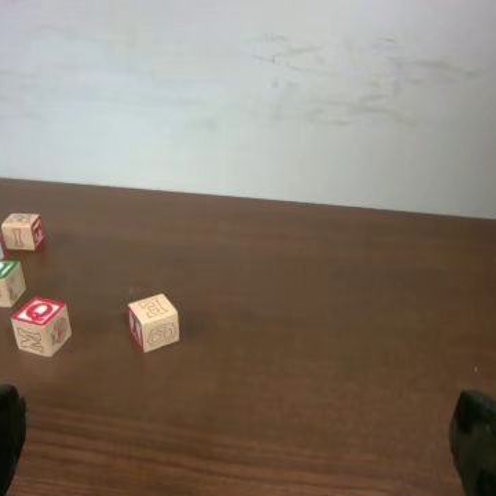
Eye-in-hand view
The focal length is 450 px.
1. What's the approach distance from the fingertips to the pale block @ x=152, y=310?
0.226 m ahead.
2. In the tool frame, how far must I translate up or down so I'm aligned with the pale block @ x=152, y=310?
It's 0.120 m down in the gripper's frame.
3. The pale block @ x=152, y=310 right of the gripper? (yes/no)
No.
